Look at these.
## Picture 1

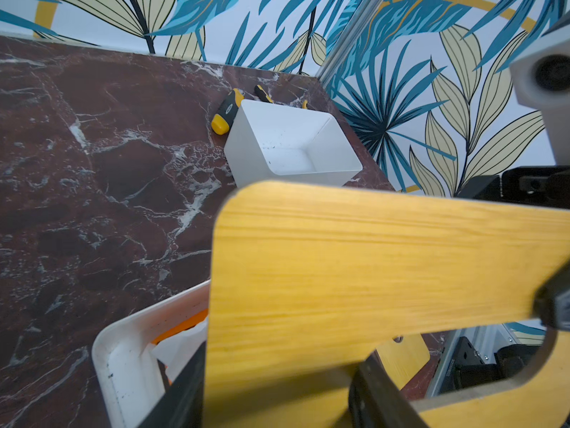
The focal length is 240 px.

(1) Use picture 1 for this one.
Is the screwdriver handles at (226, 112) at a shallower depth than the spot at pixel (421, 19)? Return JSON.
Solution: {"result": true}
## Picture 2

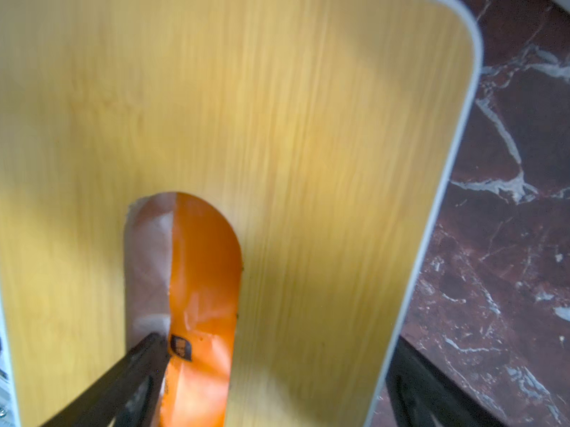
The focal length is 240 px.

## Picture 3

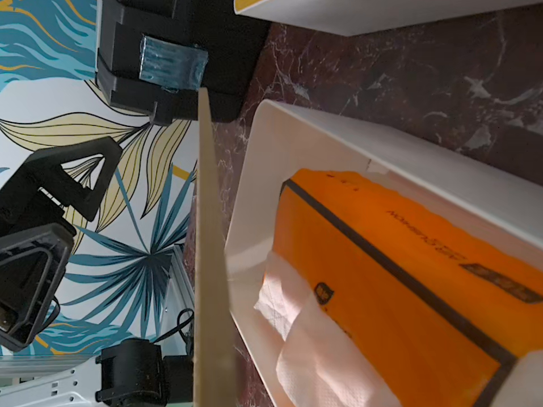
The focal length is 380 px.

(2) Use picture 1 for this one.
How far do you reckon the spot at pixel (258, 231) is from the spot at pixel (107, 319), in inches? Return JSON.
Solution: {"result_in": 10.2}
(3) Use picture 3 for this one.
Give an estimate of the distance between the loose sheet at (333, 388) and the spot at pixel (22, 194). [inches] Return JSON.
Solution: {"result_in": 9.7}
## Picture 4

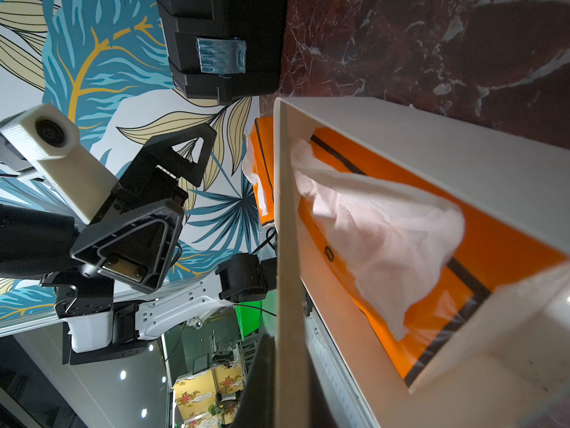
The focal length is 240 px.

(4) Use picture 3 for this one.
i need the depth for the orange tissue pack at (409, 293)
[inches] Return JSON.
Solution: {"result_in": 5.9}
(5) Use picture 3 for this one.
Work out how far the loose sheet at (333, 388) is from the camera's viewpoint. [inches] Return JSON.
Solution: {"result_in": 6.6}
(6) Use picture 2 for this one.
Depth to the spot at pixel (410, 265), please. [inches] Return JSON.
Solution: {"result_in": 2.6}
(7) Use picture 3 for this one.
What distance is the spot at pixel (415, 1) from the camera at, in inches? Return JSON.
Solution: {"result_in": 8.9}
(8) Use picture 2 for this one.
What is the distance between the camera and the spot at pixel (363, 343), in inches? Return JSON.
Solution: {"result_in": 2.8}
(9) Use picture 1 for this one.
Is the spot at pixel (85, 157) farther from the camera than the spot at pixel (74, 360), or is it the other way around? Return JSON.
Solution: {"result": "spot at pixel (85, 157)"}
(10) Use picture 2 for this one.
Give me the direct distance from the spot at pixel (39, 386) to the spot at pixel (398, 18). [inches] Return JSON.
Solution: {"result_in": 6.0}
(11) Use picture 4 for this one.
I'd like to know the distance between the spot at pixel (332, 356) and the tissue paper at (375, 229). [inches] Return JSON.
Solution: {"result_in": 14.2}
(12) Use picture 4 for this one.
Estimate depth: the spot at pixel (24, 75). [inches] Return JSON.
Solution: {"result_in": 18.6}
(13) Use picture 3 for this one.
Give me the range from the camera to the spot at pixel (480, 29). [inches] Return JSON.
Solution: {"result_in": 9.3}
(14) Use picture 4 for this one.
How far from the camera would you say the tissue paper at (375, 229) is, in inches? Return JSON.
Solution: {"result_in": 4.9}
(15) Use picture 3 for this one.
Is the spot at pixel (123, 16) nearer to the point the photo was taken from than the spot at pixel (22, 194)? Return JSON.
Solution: {"result": false}
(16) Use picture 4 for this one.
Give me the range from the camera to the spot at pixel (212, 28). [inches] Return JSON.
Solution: {"result_in": 13.3}
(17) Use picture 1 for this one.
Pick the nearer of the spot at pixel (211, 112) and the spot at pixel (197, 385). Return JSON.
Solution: {"result": "spot at pixel (197, 385)"}
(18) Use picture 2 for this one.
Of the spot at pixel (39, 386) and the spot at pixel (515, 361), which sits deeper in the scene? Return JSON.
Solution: {"result": "spot at pixel (515, 361)"}
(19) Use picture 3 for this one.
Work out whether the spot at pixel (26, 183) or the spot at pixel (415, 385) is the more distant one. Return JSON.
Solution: {"result": "spot at pixel (26, 183)"}
